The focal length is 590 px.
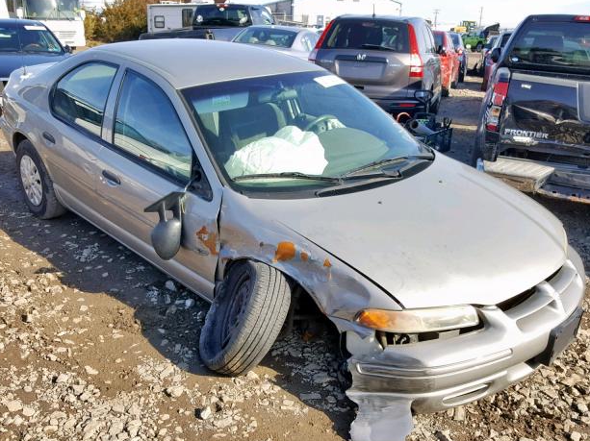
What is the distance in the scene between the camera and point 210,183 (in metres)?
3.13

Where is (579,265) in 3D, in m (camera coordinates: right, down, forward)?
(1.55, 0.25, 3.21)

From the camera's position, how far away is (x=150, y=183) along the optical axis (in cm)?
345

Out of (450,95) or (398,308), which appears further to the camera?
(450,95)

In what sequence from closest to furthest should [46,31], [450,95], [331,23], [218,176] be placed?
1. [218,176]
2. [331,23]
3. [46,31]
4. [450,95]

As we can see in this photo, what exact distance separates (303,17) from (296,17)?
2171 mm

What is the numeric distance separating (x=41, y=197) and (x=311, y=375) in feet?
9.76

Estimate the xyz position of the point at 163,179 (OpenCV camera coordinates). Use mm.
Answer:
(-762, -239, 3405)

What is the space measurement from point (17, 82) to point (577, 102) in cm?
492

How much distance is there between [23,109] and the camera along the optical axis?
482cm

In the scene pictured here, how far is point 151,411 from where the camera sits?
2832 millimetres

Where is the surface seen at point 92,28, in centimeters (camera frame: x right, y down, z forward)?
(-1048, -998, 3051)

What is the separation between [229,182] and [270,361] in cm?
100

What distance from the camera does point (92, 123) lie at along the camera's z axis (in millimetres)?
4025

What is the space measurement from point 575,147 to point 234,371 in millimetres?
3643

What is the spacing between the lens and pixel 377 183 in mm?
3267

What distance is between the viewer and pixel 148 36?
44.5 feet

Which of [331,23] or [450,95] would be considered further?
[450,95]

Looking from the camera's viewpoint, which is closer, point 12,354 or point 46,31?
point 12,354

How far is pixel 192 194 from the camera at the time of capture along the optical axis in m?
3.21

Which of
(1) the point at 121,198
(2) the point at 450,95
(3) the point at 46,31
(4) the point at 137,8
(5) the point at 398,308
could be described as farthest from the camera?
(4) the point at 137,8

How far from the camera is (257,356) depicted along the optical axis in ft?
9.44

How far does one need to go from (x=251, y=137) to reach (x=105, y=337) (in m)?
1.44
